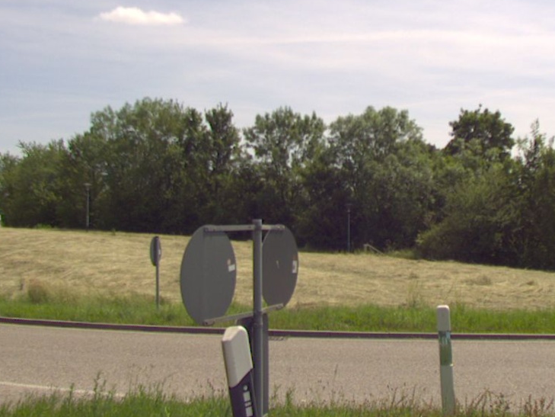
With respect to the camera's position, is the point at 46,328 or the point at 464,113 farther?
the point at 464,113

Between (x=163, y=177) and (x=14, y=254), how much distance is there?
32.6m

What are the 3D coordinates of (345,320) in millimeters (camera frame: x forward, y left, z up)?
(13580, -1229, -1954)

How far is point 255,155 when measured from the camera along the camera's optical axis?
57256mm

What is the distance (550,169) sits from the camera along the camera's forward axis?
132 feet

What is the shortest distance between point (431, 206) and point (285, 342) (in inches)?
1532

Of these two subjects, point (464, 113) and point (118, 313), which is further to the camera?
point (464, 113)

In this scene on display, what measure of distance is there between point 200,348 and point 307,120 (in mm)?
47936

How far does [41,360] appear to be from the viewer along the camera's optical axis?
1005cm

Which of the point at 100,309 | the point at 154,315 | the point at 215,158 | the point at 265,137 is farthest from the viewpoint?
the point at 215,158

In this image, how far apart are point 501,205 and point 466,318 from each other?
30.5 m

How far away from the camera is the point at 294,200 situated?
193 feet

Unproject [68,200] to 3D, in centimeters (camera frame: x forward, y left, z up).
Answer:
(7844, 2122, 69)

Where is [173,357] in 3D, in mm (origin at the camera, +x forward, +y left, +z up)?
(10541, 1439, -1996)

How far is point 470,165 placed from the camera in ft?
167

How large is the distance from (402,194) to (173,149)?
1026 inches

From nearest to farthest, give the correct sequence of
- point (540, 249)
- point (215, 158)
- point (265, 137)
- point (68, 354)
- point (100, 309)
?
point (68, 354)
point (100, 309)
point (540, 249)
point (265, 137)
point (215, 158)

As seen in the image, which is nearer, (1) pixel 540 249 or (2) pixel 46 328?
(2) pixel 46 328

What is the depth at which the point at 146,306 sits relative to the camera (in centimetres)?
1642

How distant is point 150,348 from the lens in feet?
37.2

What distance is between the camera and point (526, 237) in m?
42.4

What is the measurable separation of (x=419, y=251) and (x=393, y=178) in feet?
22.9

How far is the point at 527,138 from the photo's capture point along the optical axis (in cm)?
4379
